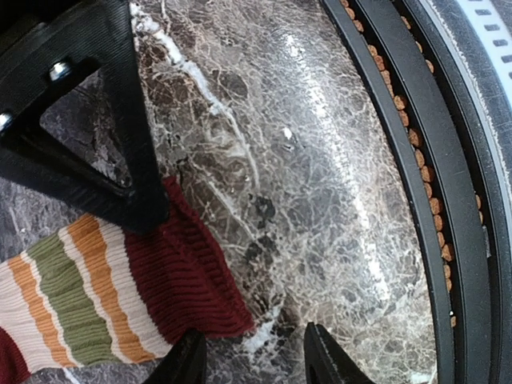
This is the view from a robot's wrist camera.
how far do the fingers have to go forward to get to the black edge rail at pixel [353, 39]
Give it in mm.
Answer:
68mm
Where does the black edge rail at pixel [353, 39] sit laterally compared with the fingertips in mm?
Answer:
46mm right
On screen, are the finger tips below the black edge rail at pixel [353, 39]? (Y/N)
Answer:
Y
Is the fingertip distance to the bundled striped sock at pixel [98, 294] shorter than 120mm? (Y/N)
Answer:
Y
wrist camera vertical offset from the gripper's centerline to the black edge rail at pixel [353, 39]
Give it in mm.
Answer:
109mm up
